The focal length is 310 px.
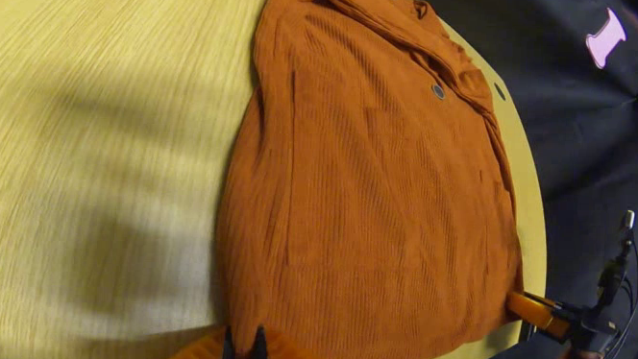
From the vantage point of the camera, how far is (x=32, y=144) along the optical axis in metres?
0.094

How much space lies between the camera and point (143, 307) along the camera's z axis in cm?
10.6

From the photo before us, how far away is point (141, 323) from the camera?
0.103 meters

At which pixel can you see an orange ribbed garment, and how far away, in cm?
[366,183], 19.9 cm

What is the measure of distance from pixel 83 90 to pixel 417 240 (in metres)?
0.238

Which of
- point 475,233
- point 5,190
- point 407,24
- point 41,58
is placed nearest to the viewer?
point 5,190

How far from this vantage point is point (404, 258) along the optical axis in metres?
0.201

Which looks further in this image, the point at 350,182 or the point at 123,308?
the point at 350,182

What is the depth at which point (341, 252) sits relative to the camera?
0.172m

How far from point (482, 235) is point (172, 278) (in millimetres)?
306

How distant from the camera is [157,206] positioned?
124 millimetres

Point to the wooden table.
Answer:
(20, 145)

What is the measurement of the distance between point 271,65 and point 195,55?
0.160 ft

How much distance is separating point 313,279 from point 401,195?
0.329ft

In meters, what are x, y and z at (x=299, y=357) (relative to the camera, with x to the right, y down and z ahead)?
(-0.004, 0.078, 0.101)

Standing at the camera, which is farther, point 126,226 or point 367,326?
point 367,326

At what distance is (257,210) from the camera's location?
14.7 centimetres

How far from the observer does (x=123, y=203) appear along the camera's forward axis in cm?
11.5

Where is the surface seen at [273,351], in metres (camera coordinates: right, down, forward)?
(-0.015, 0.078, 0.105)
